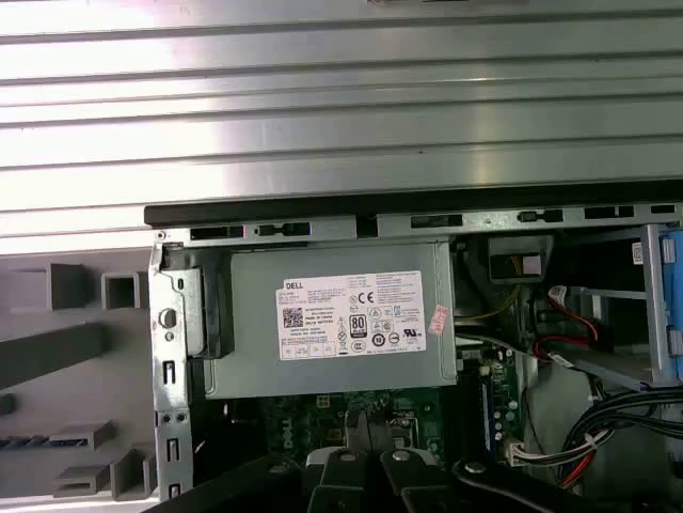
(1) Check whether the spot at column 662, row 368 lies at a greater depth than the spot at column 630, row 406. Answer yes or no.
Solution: No.
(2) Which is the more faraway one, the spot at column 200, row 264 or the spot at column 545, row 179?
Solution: The spot at column 545, row 179.
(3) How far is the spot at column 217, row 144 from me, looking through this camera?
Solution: 381 mm.
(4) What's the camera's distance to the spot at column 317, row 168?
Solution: 382 mm.
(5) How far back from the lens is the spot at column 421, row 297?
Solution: 224 mm.
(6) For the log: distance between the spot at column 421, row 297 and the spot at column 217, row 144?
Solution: 252 mm.
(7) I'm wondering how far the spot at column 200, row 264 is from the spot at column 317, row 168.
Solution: 196 mm.
